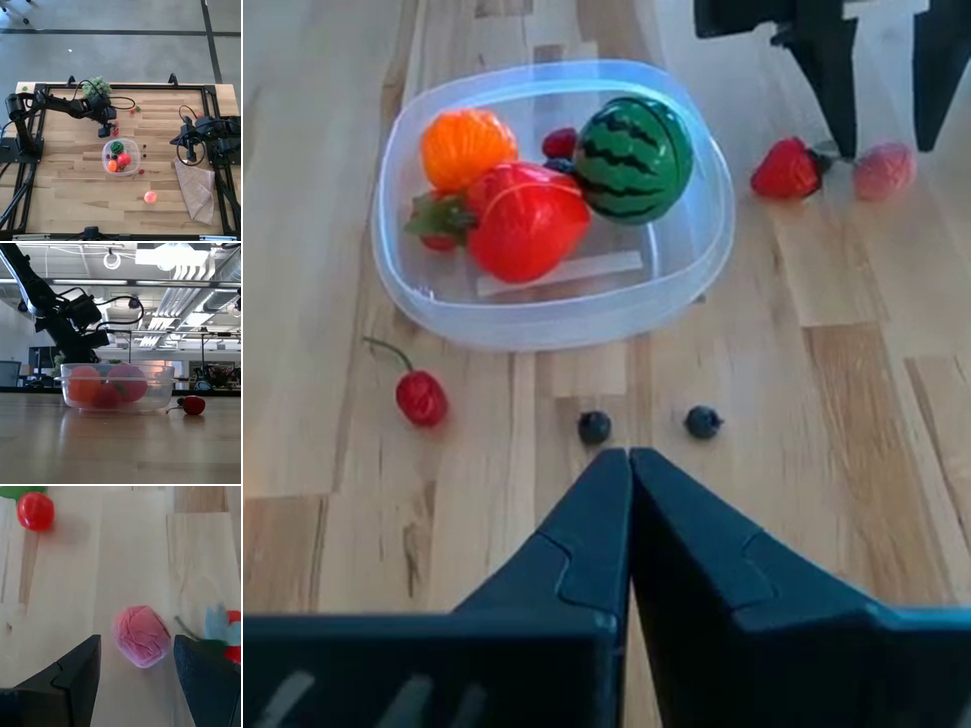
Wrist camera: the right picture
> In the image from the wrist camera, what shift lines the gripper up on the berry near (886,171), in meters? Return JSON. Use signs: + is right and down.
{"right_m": 0.162, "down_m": -0.027}
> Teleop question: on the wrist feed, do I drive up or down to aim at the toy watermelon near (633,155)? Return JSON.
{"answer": "up"}
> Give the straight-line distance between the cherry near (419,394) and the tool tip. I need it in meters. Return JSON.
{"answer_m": 0.212}
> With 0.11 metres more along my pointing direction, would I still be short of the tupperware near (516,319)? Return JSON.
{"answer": true}
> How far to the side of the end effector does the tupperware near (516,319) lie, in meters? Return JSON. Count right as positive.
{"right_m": -0.038}
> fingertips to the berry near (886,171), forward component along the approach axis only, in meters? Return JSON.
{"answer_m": 0.282}
